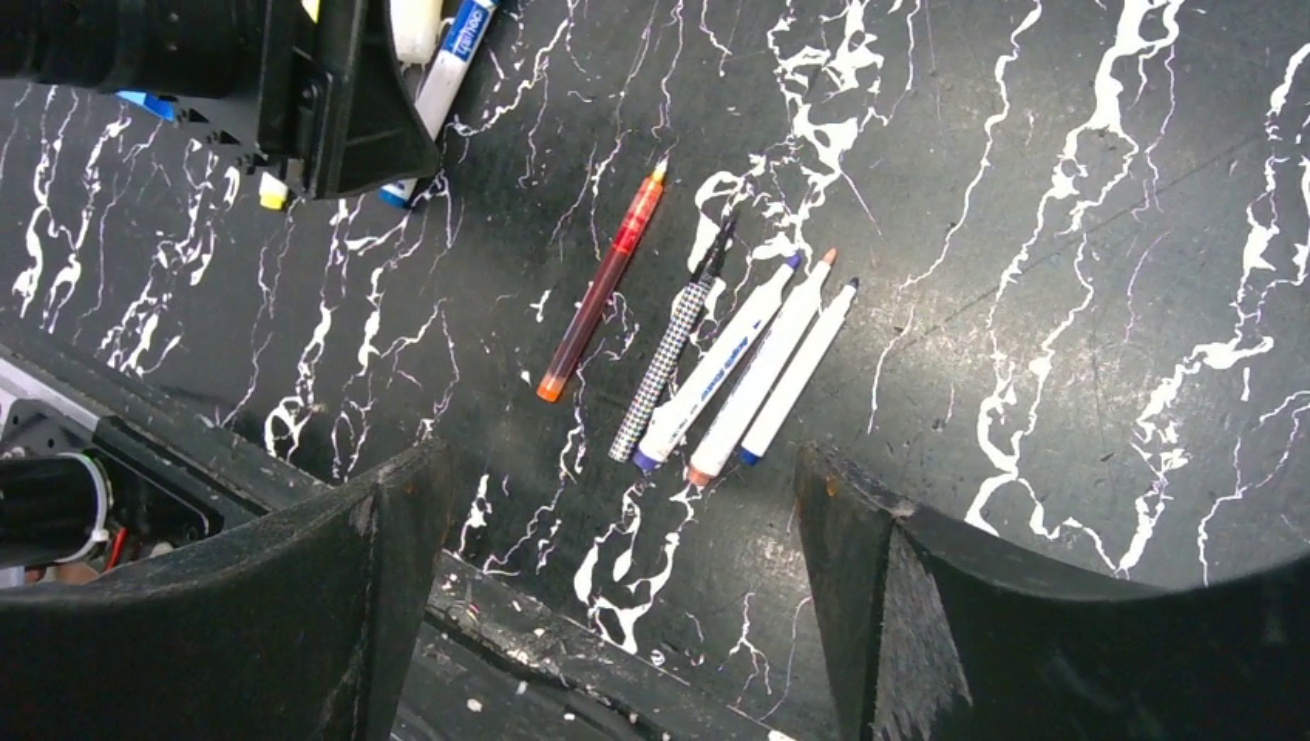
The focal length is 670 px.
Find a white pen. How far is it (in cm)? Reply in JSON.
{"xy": [675, 416], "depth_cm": 28.8}
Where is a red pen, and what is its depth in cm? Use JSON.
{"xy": [584, 323], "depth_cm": 30.5}
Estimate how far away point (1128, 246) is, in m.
0.24
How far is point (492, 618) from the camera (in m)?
0.32
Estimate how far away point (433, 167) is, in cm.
32.3
